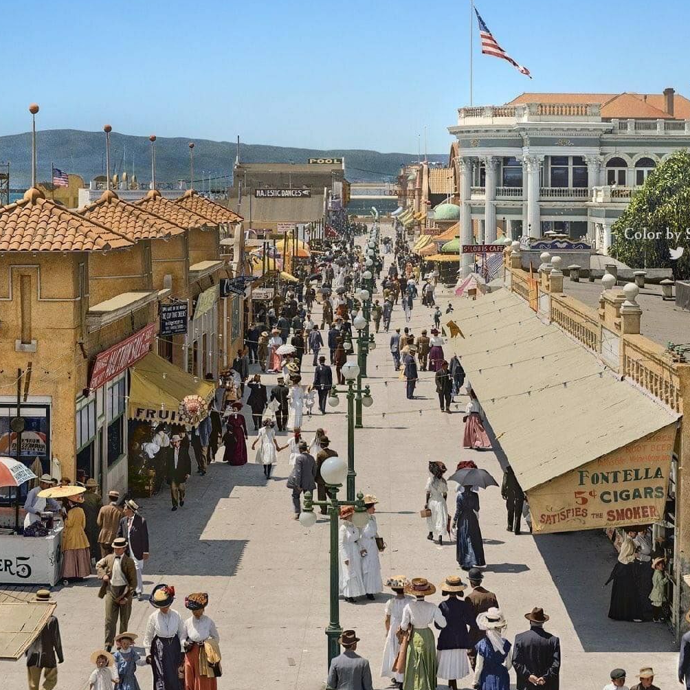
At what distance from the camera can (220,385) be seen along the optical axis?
31137mm

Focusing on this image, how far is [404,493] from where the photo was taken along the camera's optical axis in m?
23.9

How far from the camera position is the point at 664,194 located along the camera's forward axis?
50.7 m

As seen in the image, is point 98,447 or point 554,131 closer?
point 98,447

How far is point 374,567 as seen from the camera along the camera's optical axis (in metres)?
17.1

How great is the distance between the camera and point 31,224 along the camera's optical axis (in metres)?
19.7

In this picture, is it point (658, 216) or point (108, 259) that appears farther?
point (658, 216)

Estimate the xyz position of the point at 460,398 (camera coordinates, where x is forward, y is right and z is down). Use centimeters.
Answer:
(3651, 328, 151)

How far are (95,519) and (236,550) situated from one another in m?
2.41

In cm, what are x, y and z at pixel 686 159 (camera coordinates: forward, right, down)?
(5176, 1373, -745)

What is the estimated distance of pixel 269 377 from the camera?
39.8m

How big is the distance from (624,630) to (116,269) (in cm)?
1355

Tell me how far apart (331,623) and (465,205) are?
204 feet

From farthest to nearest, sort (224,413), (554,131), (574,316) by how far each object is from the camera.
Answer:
(554,131) → (224,413) → (574,316)

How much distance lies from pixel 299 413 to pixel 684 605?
52.6 feet

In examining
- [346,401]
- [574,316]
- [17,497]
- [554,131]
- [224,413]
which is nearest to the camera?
[17,497]

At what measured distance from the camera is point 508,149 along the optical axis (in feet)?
239

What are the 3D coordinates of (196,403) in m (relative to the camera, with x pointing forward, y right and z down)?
(24.51, -2.81, 1.10)

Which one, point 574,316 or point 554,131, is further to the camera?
point 554,131

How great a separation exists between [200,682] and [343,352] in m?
23.8

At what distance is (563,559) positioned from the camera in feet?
63.0

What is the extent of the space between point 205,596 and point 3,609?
7.14ft

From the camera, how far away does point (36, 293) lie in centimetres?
1957
